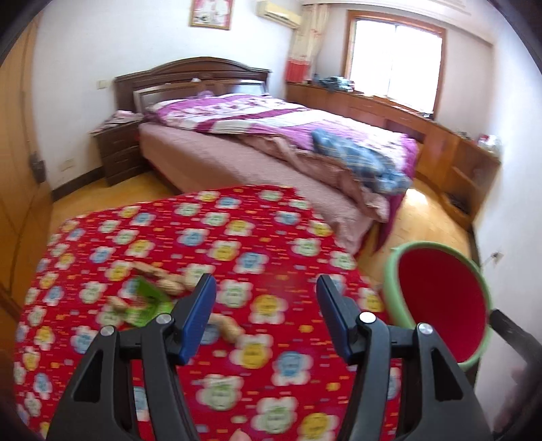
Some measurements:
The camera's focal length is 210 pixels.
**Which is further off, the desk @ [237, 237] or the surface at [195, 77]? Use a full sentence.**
As for the desk @ [237, 237] and the surface at [195, 77], the farther away is the surface at [195, 77].

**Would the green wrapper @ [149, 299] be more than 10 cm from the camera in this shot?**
Yes

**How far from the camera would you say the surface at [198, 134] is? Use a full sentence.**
In camera coordinates, the surface at [198, 134] has a depth of 113.2 cm.

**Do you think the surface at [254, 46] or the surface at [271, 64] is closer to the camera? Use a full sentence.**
The nearer to the camera, of the surface at [254, 46] and the surface at [271, 64], is the surface at [254, 46].

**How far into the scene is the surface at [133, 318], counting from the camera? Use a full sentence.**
The z-distance from the camera to the surface at [133, 318] is 18.1 cm.

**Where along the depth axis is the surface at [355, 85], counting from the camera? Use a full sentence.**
From the viewpoint of this photo, the surface at [355, 85] is 257.1 cm away.

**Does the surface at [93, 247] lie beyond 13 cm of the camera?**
Yes

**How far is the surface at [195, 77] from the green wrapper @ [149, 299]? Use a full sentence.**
The real-world distance between the surface at [195, 77] and the green wrapper @ [149, 299] is approximately 244.7 cm.

